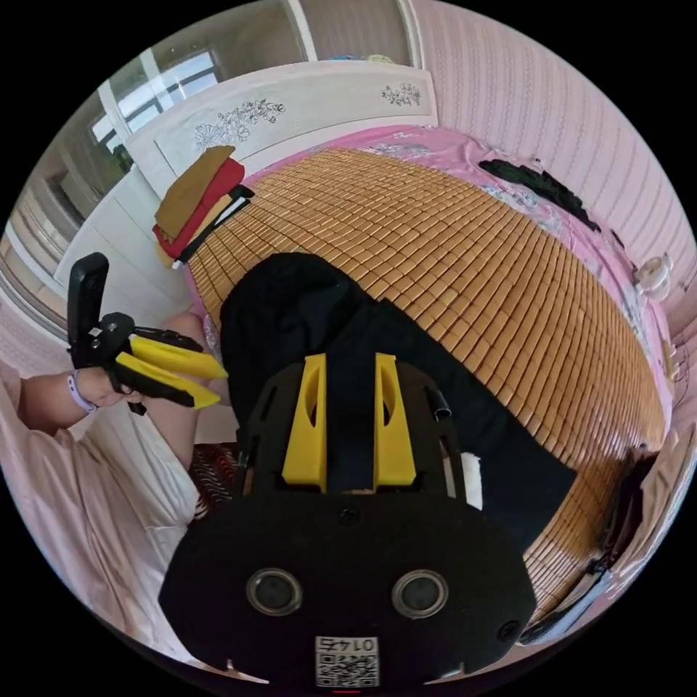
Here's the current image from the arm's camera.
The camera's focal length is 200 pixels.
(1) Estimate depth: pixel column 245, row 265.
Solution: approx. 44.3 cm
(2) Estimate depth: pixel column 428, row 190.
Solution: approx. 48.1 cm
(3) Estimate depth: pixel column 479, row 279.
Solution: approx. 35.4 cm
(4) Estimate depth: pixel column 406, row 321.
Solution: approx. 32.6 cm
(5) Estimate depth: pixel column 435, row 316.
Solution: approx. 33.3 cm
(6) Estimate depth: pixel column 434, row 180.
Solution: approx. 51.1 cm
